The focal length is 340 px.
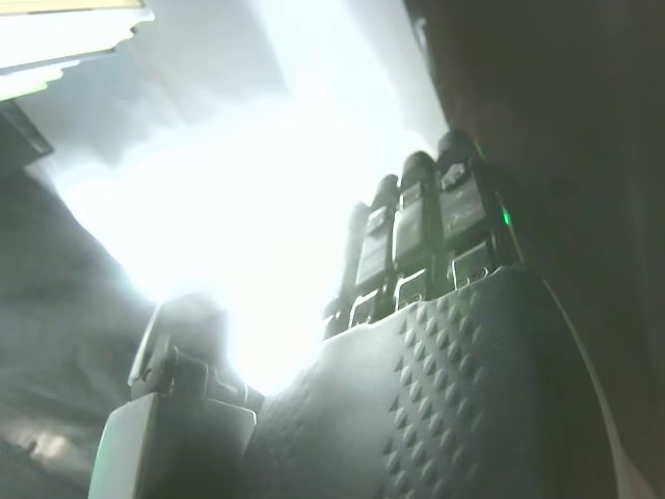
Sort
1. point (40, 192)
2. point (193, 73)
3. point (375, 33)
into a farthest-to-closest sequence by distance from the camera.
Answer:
point (40, 192) → point (193, 73) → point (375, 33)

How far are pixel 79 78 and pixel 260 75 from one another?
0.276 metres

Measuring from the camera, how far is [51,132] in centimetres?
49.1

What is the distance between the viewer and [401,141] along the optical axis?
0.312 metres

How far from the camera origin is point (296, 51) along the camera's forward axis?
1.023ft

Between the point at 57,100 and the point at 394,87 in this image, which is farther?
the point at 57,100

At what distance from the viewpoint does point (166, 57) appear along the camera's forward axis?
379 mm

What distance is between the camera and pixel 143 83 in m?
0.408

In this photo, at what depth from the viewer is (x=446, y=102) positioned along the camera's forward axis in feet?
0.894

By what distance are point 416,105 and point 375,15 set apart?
72 millimetres

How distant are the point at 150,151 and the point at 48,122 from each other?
0.172 metres

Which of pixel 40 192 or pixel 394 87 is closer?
pixel 394 87

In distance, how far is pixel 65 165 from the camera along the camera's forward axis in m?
0.528

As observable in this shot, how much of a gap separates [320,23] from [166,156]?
0.950 ft

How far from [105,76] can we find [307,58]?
29.1 cm

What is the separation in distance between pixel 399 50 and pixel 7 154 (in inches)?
22.16

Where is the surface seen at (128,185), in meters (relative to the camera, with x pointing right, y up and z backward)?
(-0.343, 0.121, -0.514)

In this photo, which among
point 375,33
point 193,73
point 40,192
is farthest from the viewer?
point 40,192

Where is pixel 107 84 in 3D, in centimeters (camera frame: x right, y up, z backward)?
(-31.3, 22.8, -42.5)

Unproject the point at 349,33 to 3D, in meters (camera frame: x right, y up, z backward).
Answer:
(-0.005, 0.188, -0.277)

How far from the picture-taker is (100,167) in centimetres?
51.1

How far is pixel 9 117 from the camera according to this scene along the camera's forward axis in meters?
0.444
